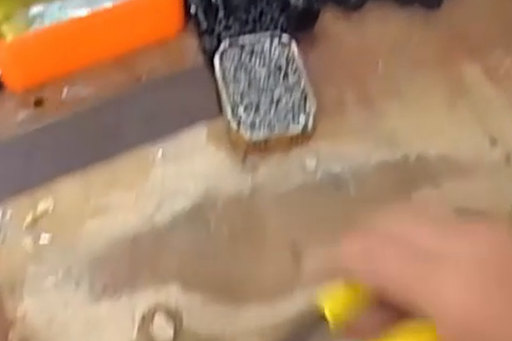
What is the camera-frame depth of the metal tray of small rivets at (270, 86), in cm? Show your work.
Opposite edges: (254, 32), (276, 139)
True size across the line of sight ≈ 7.7 cm
Apparent size = √((276 - 254)² + (139 - 32)²) = 109 px
Focal length ≈ 660 px
Depth = focal length · true size / apparent size = 660 · 7.7 / 109 = 46.6 cm
